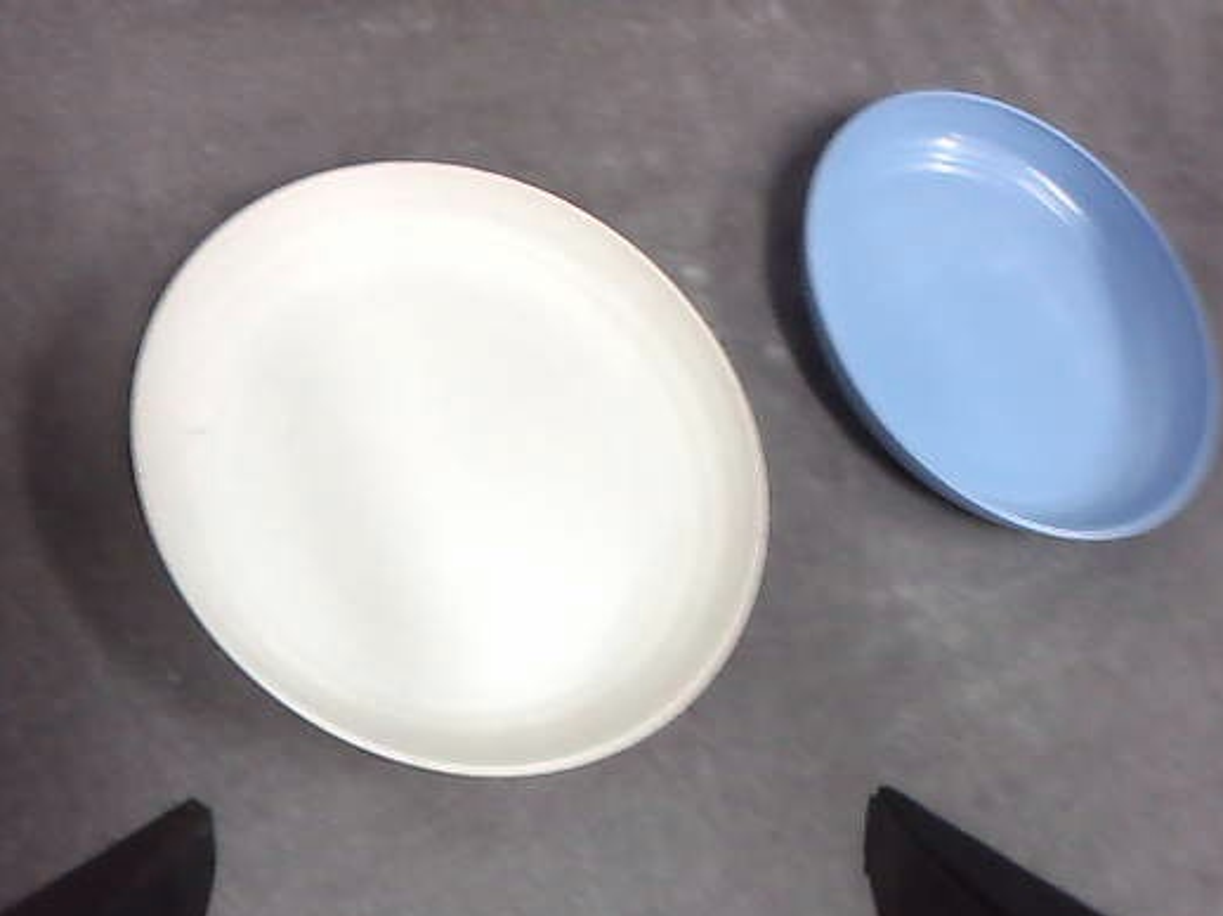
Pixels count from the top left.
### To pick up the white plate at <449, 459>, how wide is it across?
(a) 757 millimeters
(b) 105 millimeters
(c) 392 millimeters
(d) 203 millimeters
(d) 203 millimeters

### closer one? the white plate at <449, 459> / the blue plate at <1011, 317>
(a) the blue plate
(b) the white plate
(b) the white plate

